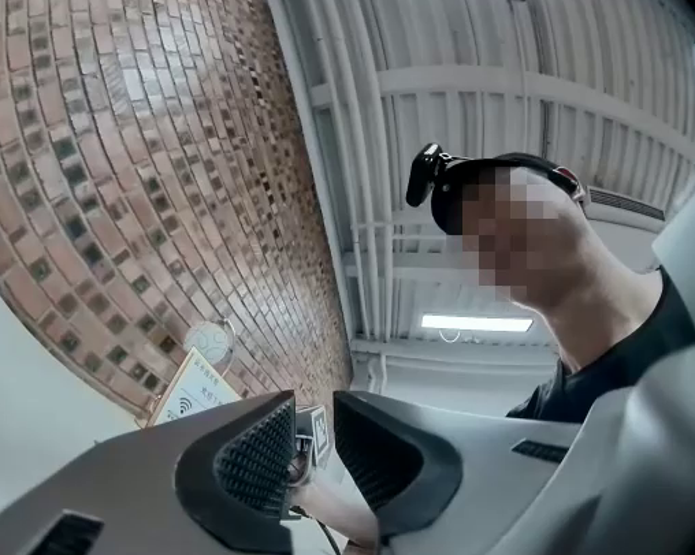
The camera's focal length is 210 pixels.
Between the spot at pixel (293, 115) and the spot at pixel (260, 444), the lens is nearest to the spot at pixel (260, 444).
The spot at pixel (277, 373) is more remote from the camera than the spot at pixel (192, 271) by 0.466 m.
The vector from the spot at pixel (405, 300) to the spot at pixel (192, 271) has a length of 2.096 m.
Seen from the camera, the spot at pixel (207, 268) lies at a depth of 0.615 m.
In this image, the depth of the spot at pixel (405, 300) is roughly 2.289 m.
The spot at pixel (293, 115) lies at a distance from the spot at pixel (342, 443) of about 1.428 m.
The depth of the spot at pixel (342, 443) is 0.091 m.
